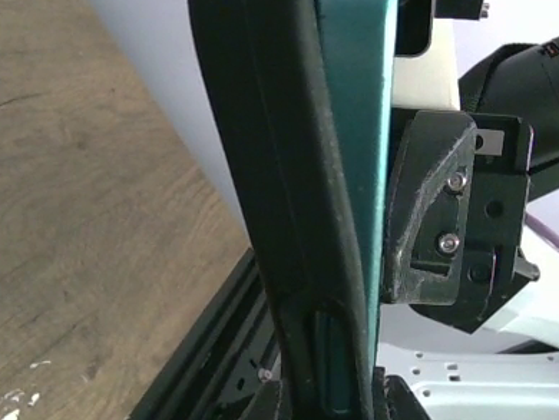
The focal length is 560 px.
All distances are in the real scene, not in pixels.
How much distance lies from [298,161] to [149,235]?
20.07 inches

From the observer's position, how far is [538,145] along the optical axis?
259 mm

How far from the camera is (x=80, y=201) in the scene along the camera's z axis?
494mm

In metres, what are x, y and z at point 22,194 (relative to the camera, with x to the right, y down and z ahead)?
(-0.196, -0.012, 0.447)

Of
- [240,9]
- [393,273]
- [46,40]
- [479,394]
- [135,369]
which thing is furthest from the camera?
[46,40]

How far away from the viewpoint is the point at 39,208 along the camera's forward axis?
454mm

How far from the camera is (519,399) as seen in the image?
40.8 centimetres

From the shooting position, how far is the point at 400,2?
7.13 inches

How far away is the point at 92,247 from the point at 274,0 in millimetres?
458

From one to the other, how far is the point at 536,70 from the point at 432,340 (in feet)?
1.92

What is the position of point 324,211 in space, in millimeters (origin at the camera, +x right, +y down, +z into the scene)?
(5, 0, 58)

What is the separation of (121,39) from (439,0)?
0.60m

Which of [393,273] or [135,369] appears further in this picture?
[135,369]

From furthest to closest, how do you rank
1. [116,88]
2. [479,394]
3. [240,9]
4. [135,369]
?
1. [116,88]
2. [135,369]
3. [479,394]
4. [240,9]

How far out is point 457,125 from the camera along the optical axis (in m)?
0.18

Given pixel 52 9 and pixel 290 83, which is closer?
pixel 290 83

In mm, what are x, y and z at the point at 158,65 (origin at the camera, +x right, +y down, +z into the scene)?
(-149, -180, 712)

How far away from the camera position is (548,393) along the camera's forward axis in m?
0.41

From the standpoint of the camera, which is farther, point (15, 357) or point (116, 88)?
point (116, 88)

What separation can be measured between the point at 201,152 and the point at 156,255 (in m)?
0.23

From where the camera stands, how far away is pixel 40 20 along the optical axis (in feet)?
1.86

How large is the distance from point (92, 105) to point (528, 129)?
1.534 ft

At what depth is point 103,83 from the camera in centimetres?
60.4
